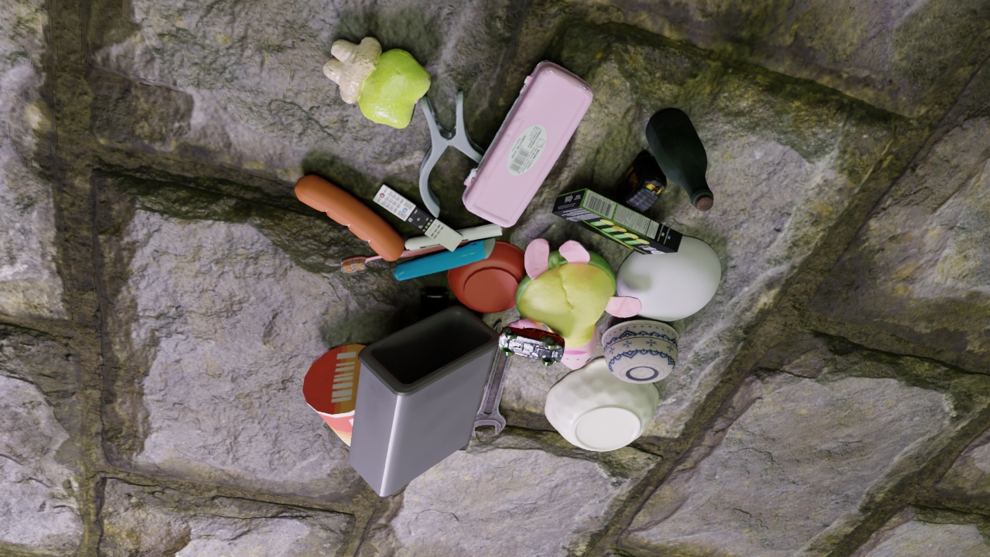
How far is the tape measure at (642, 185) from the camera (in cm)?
88.2
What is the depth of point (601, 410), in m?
1.131
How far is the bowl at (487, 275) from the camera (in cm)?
99.1
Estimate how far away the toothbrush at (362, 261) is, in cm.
96.8
